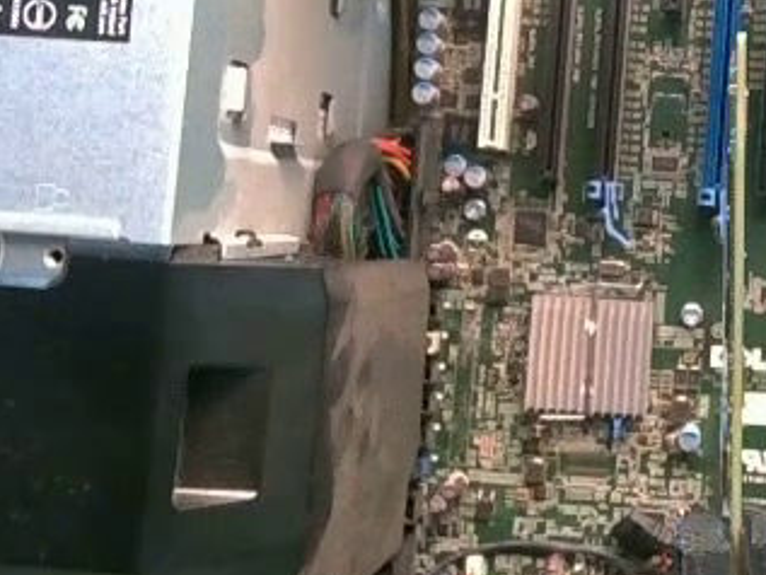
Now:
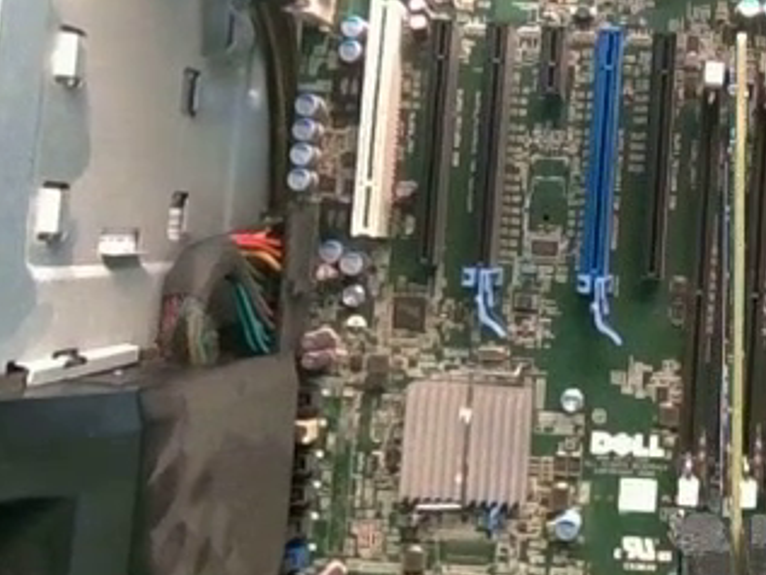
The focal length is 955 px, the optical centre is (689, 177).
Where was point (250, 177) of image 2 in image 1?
[376, 89]
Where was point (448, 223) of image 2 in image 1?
[568, 138]
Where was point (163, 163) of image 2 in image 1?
[314, 61]
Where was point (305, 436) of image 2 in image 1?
[430, 346]
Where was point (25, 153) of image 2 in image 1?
[219, 28]
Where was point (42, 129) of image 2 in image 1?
[232, 6]
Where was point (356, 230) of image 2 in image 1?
[482, 142]
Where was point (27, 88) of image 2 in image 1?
out of view
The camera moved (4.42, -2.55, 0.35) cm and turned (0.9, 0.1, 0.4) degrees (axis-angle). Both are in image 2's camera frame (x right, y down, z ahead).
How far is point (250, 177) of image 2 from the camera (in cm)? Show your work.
Same point in image 1: (376, 89)
Lens distortion: small
Corrected for the turn = (376, 89) rotated by (-0.9, -0.1, -0.4) degrees = (374, 106)
Disparity in x = 374 - 250 = 124 px
Pixels from centre = 374 - 689 = -315 px
Depth = (focal length * move right - pixels from centre * move ahead) / disparity = (955 * 4.42 - (-315) * 0.35) / 124 = (4221.1 - (-110.25)) / 124 = 4331.35 / 124 = 34.9 cm
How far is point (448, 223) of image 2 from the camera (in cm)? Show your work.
Same point in image 1: (568, 138)
Lens distortion: small
Corrected for the turn = (568, 138) rotated by (-0.9, -0.1, -0.4) degrees = (566, 154)
Disparity in x = 566 - 448 = 118 px
Pixels from centre = 566 - 689 = -123 px
Depth = (focal length * move right - pixels from centre * move ahead) / disparity = (955 * 4.42 - (-123) * 0.35) / 118 = (4221.1 - (-43.05)) / 118 = 4264.15 / 118 = 36.1 cm
